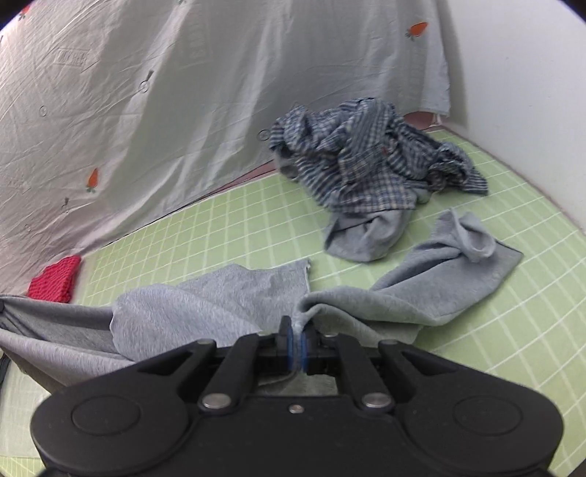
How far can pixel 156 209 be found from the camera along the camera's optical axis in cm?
59.6

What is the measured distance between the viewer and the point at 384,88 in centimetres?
49.6

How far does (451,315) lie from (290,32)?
0.53m

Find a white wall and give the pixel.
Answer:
(530, 91)

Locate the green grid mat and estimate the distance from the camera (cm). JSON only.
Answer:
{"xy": [227, 224], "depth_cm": 49.1}

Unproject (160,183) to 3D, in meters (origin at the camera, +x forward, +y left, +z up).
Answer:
(0.570, 0.328, 0.169)

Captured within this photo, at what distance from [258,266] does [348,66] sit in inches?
17.49

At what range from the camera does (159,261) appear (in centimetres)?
47.2

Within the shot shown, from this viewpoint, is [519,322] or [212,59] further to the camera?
[212,59]

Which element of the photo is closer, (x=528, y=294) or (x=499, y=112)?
(x=528, y=294)

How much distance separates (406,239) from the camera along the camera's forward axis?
0.35 m

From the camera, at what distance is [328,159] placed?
0.32 m

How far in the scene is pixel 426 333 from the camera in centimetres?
25.2

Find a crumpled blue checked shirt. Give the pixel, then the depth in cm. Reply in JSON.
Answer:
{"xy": [362, 154], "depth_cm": 31.4}

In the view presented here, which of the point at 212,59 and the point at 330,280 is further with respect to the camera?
the point at 212,59

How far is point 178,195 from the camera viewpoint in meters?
0.59

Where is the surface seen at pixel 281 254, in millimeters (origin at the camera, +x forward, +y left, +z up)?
(393, 27, 2)

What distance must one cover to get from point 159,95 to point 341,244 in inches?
18.37

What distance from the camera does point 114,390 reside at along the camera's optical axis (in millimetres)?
51

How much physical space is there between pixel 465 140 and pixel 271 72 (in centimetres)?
44.4
